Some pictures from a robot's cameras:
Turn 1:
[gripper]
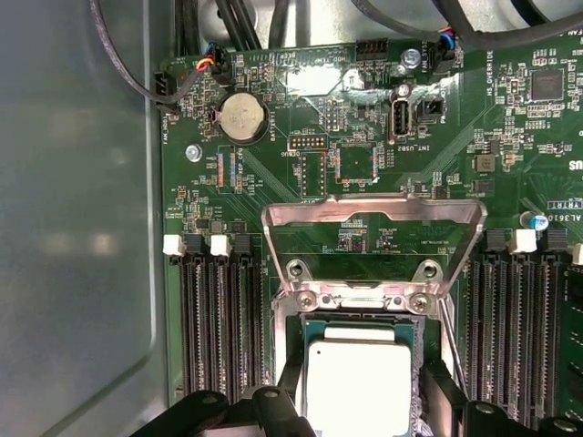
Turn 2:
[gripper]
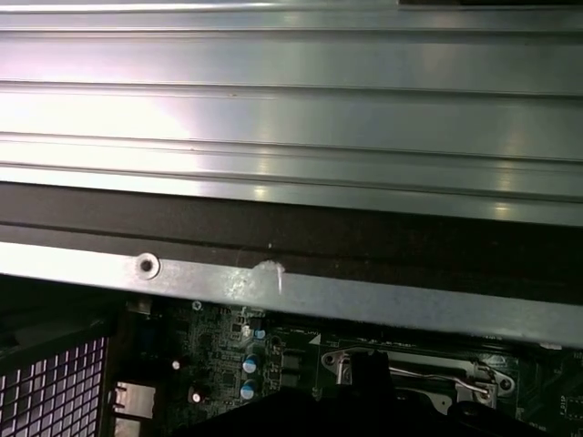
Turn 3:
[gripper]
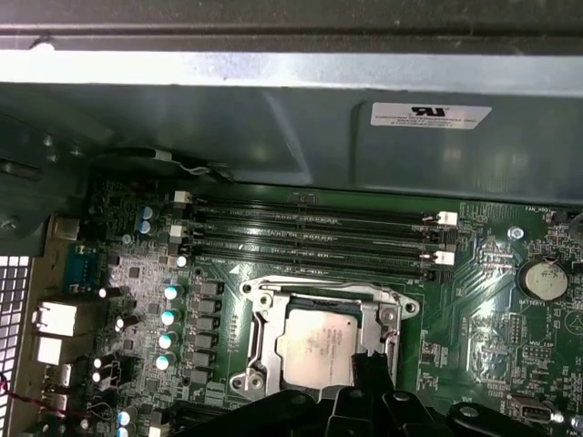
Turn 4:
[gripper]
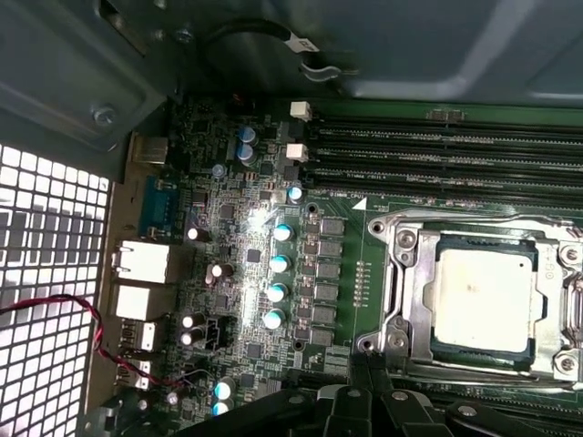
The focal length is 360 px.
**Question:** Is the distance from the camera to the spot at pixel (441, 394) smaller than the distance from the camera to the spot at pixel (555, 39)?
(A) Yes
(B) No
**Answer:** (B) No

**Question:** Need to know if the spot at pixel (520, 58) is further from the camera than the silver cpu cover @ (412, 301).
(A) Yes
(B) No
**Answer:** (B) No

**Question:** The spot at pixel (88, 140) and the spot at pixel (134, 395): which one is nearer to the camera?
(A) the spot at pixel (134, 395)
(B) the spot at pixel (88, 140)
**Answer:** (B) the spot at pixel (88, 140)

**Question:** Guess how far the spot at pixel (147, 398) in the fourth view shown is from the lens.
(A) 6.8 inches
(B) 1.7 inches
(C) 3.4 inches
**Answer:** (A) 6.8 inches

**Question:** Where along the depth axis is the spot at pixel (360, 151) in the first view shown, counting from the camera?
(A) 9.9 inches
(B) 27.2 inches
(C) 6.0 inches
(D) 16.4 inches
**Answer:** (C) 6.0 inches

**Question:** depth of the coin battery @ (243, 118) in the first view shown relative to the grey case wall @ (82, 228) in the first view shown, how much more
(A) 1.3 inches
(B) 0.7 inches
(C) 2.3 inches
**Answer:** (A) 1.3 inches

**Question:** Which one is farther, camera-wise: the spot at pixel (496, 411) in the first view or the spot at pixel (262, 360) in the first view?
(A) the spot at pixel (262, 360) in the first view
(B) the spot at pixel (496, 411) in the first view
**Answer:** (A) the spot at pixel (262, 360) in the first view

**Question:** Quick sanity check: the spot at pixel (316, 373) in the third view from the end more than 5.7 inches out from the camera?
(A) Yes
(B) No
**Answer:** (A) Yes

